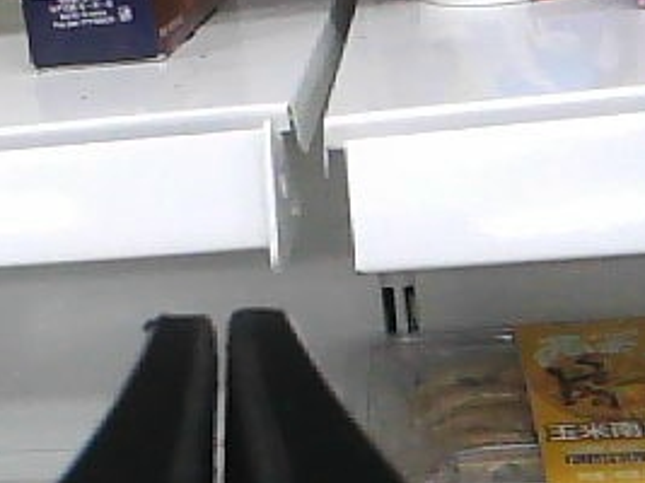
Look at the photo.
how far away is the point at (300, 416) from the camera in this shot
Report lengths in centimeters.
Depth: 9.6 cm.
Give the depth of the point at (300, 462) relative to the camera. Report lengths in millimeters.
Its depth is about 89 mm.
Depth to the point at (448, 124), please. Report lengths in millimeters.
I'd estimate 260 mm.
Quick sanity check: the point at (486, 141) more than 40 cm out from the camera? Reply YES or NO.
NO.
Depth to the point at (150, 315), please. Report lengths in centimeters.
About 69.2 cm.
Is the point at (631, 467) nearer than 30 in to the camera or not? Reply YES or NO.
YES.
